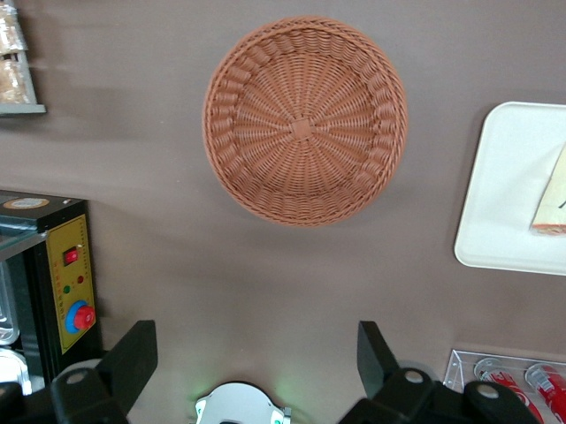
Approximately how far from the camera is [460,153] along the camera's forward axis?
1.740 feet

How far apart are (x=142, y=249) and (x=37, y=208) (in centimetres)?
17.7

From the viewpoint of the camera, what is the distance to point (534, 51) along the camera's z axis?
18.85 inches

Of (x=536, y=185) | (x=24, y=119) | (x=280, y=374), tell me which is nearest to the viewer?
(x=536, y=185)

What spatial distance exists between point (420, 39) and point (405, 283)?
39.3 centimetres

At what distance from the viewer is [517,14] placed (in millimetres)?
468

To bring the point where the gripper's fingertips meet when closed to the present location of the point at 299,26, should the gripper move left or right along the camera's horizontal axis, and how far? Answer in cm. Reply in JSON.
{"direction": "right", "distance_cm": 3.0}

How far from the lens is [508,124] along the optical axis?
1.670 ft

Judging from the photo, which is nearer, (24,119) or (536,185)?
(536,185)

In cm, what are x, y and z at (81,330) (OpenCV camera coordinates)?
(-37.7, 21.2, 63.1)

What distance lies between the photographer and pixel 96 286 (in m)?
0.672

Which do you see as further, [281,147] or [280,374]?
[280,374]

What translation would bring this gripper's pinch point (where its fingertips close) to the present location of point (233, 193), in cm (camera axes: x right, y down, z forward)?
(-6.8, -8.7, 36.3)

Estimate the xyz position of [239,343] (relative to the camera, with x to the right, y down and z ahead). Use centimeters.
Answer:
(-9.2, 25.2, 68.2)

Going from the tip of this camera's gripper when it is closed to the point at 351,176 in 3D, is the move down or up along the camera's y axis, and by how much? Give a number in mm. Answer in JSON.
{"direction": "up", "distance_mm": 116}

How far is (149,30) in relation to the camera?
1.704ft

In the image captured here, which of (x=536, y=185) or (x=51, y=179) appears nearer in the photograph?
(x=536, y=185)

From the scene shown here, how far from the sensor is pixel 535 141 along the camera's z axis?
0.513m

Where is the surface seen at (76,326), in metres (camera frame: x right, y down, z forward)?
(-0.374, 0.197, 0.611)

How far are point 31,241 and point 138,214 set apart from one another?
6.47 inches

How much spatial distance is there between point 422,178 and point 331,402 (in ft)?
1.602

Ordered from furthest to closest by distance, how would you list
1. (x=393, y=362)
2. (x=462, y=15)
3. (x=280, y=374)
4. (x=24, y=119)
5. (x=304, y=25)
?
1. (x=280, y=374)
2. (x=24, y=119)
3. (x=462, y=15)
4. (x=304, y=25)
5. (x=393, y=362)

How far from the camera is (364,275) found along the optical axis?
0.610m

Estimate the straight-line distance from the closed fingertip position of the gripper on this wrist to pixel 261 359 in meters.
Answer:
0.576

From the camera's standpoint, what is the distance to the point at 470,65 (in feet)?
1.614

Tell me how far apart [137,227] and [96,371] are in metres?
0.553

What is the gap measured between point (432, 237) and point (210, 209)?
0.382 metres
